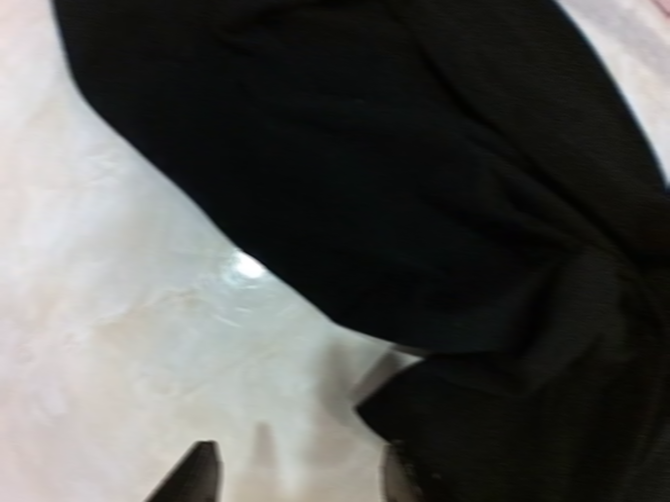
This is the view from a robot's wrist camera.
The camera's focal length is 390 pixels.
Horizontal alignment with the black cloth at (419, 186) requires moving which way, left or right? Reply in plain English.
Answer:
Relative to my fingers, the black cloth at (419, 186) is on my right.
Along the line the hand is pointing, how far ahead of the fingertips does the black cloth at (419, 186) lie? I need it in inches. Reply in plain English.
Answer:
The gripper's remaining advance to be level with the black cloth at (419, 186) is 4 inches.
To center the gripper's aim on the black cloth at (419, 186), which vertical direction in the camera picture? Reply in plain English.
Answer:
In image space, the end effector points at the black cloth at (419, 186) after moving up.
